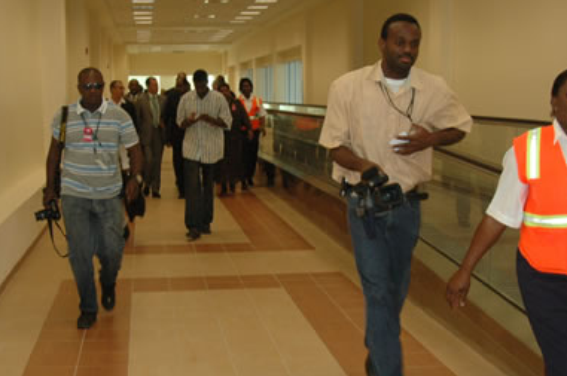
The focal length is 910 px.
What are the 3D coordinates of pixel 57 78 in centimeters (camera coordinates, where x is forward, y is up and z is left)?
(1383, 167, 343)

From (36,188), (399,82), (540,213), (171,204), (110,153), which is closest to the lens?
(540,213)

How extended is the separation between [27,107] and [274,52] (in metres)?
20.8

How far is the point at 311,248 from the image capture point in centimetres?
930

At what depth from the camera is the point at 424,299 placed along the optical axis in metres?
6.79

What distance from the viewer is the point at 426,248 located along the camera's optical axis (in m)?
7.03

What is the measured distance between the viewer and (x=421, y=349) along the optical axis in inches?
221

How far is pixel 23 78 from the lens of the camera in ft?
37.7

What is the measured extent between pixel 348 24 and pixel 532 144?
18072 mm

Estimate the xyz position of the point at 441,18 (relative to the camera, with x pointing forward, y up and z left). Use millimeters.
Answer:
(15385, 2833, -2635)

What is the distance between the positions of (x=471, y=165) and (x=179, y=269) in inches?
123

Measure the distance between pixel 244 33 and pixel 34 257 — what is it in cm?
2752

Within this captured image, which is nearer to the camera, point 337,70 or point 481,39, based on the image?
point 481,39

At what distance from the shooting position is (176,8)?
2464cm

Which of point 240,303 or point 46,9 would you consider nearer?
point 240,303

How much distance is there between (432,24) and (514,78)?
2993 millimetres

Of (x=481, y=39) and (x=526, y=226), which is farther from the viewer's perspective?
(x=481, y=39)

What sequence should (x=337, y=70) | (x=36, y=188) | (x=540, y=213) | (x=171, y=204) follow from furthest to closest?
(x=337, y=70), (x=171, y=204), (x=36, y=188), (x=540, y=213)

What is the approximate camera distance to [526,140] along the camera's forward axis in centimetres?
343

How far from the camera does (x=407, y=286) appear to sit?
4584mm

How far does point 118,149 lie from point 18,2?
232 inches

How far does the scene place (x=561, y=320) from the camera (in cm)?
335

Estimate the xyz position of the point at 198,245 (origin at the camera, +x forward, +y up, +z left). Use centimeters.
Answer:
(951, -61, 89)
